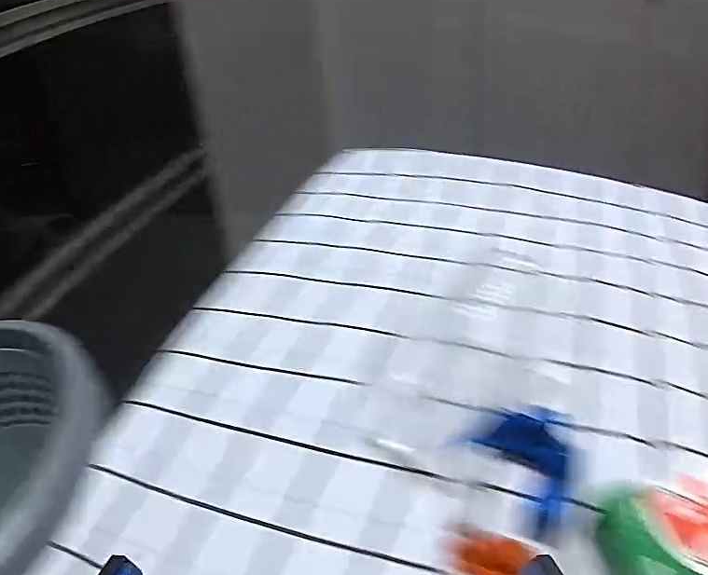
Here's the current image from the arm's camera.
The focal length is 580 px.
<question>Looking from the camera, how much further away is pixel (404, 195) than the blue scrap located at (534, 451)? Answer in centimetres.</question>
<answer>27.4cm</answer>
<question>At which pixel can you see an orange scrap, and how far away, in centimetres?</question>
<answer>(492, 558), 18.5cm</answer>
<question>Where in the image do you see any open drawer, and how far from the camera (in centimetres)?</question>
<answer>No open drawer visible</answer>
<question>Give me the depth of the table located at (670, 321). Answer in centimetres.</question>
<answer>33.0cm</answer>
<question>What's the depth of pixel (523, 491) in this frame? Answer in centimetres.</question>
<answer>23.2cm</answer>
